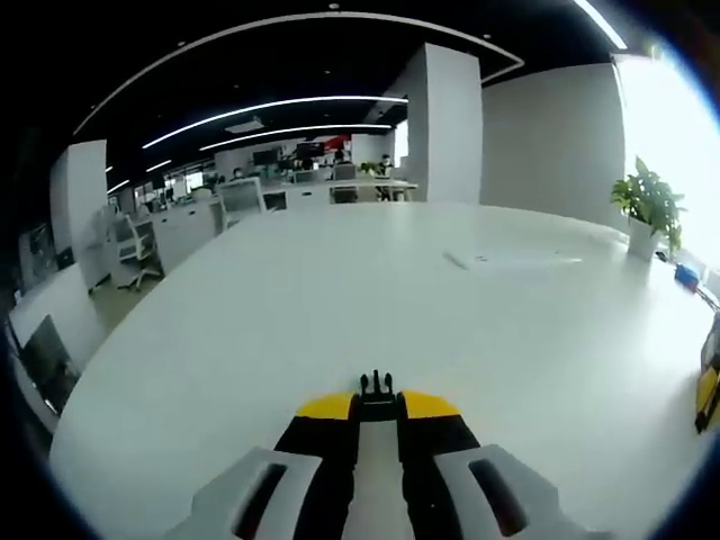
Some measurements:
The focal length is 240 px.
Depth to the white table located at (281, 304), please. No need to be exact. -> 23 centimeters.
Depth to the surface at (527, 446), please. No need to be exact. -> 9 centimeters.
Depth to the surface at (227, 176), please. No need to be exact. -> 442 centimeters.
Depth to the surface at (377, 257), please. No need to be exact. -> 34 centimeters.
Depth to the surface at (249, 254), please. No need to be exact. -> 36 centimeters.
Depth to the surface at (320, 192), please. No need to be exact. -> 197 centimeters.
